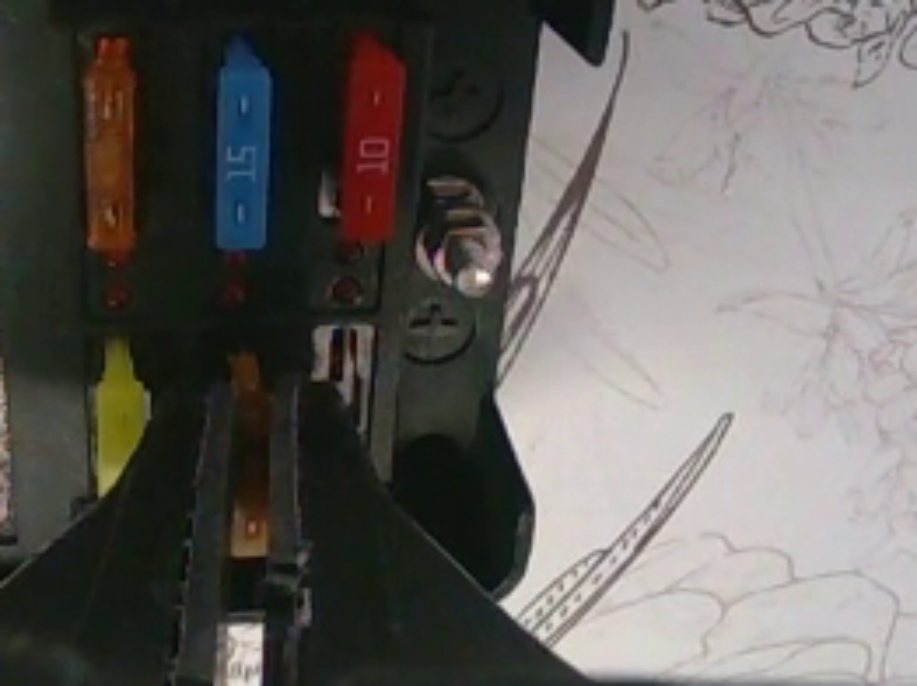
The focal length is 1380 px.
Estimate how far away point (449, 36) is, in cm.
14.2
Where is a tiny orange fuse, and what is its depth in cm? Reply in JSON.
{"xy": [110, 85], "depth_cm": 13.3}
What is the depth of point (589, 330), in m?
0.188
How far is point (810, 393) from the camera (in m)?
0.198
